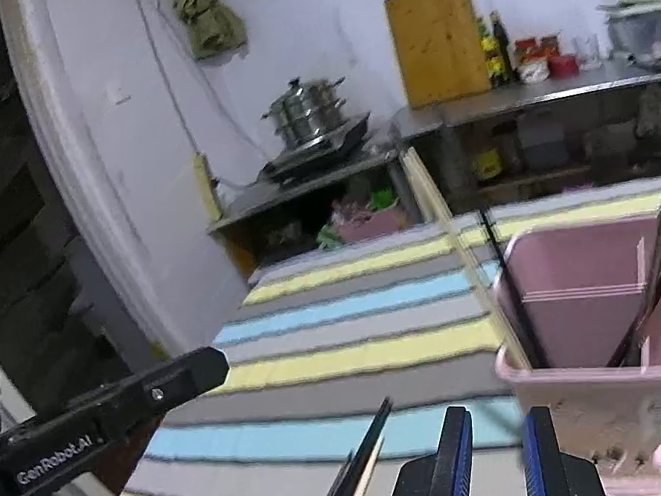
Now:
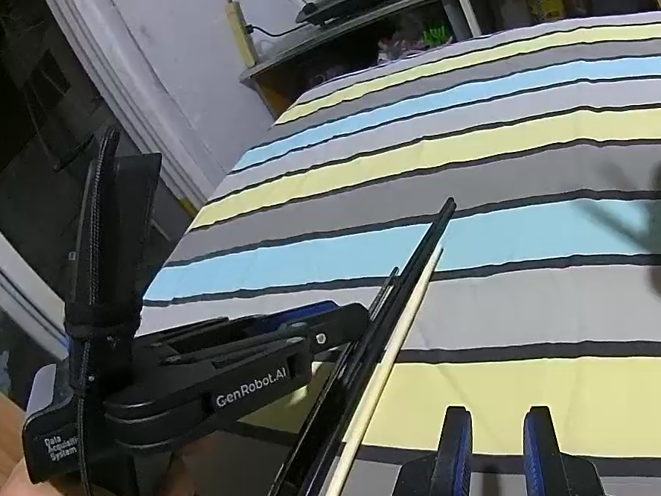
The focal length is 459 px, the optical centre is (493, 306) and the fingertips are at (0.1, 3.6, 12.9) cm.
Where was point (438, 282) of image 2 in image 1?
[382, 464]
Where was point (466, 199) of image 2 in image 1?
[400, 398]
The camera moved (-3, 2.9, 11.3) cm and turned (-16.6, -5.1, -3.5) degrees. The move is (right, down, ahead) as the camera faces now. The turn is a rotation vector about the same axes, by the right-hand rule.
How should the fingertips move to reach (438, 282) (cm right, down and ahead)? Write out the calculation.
In image 1: (382, 464)
Lens distortion: too large to triangulate
Depth ≈ 25.0 cm
Right of the camera = (x - centre x) × depth / focal length = (438 - 493) × 25.0 / 459 = -3.0 cm
Down from the camera = (y - centre y) × depth / focal length = (282 - 306) × 25.0 / 459 = -1.3 cm
From the fingertips = (right, down, depth) - fingertips = (-3.0, -1.3, 25.0) - (0.1, 3.6, 12.9) = (-3.1, -4.9, 12.1) cm
Is that point where the fingertips would close? no
